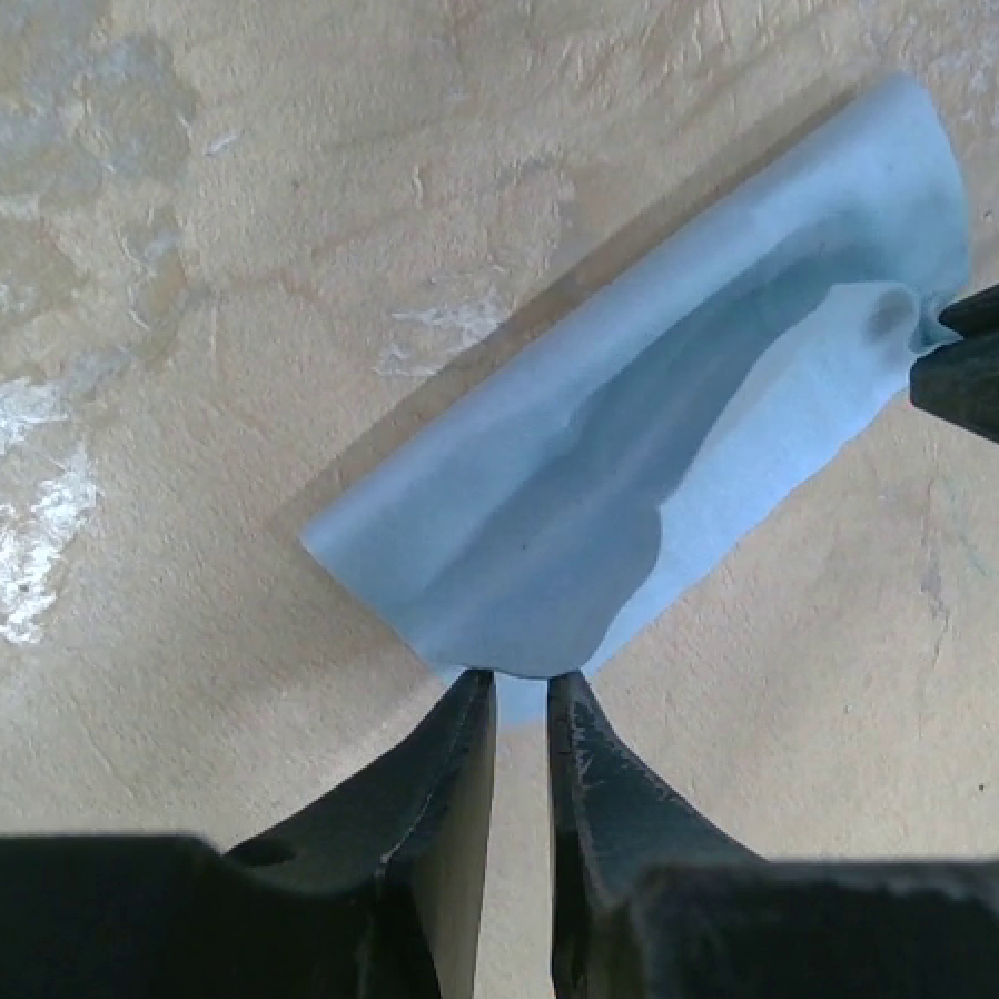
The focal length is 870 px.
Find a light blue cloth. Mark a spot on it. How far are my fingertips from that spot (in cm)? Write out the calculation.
Where the fingertips would meet: at (521, 687), depth: about 14.8 cm
Light blue cloth: at (550, 512), depth: about 16.2 cm
Ahead = object depth - fingertip depth = 16.2 - 14.8 = 1.4 cm
Right of the fingertips: about 0.5 cm
Down from the fingertips: about -3.0 cm
Distance = sqrt(ahead^2 + right^2 + down^2) = sqrt(1.4^2 + 0.5^2 + (-3.0)^2) = 3.3 cm
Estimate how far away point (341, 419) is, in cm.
14.7
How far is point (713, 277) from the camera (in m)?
0.155
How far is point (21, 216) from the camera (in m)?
0.123
